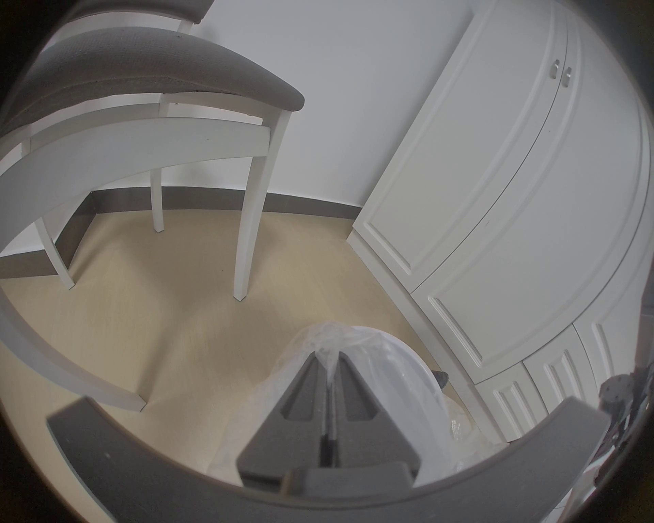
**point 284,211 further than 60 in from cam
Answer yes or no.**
no

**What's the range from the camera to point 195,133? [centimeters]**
The distance between the lens and point 195,133 is 10.1 cm.

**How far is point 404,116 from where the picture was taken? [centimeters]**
The camera sees point 404,116 at a depth of 66.1 cm.

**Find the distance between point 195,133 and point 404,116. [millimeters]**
The real-world distance between point 195,133 and point 404,116 is approximately 962 mm.

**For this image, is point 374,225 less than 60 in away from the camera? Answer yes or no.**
yes

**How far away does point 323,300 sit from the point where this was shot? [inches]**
Looking through the camera, point 323,300 is about 21.2 in away.

